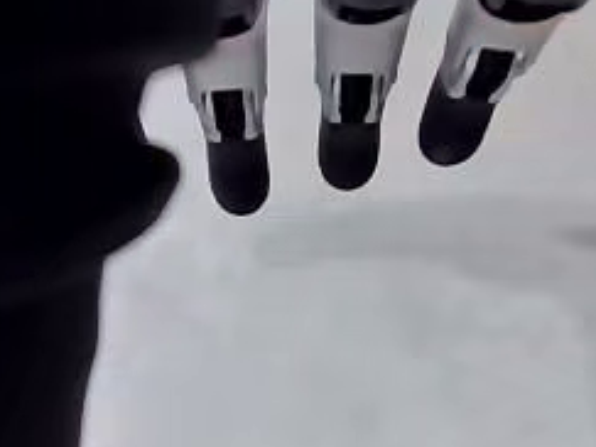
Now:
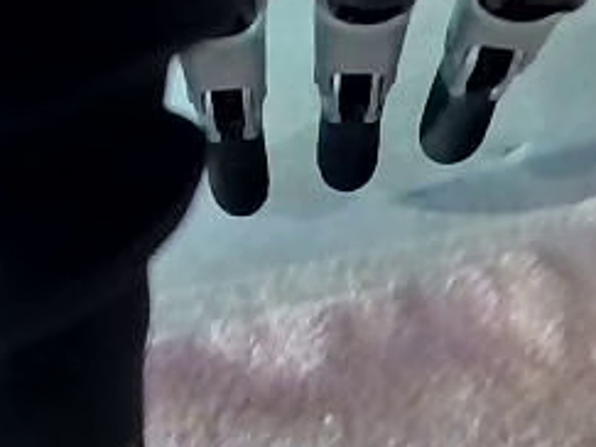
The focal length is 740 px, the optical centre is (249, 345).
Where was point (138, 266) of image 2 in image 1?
on the gripper
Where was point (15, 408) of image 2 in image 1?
on the gripper
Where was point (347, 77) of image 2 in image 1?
on the gripper
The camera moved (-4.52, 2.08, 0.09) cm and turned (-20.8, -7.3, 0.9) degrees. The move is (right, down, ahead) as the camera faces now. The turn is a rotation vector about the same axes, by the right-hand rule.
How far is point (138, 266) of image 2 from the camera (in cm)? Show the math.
Match in image 1: it moves with the camera, so can't triangulate
Estimated depth ≈ 6.3 cm
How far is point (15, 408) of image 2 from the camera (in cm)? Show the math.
Match in image 1: it moves with the camera, so can't triangulate
Estimated depth ≈ 5.9 cm
